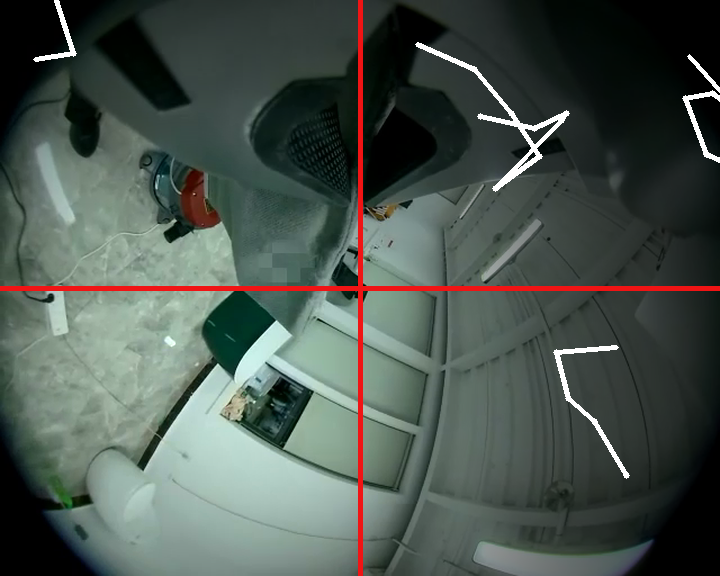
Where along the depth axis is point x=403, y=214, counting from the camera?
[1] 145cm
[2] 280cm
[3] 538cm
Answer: [3]
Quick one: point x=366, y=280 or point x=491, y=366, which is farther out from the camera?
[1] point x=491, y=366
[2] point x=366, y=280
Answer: [2]
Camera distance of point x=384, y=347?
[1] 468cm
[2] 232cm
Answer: [2]
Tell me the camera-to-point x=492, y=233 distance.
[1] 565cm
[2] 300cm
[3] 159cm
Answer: [2]
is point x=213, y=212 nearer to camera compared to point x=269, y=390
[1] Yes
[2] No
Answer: [1]
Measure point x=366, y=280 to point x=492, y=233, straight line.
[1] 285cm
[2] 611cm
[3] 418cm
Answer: [1]
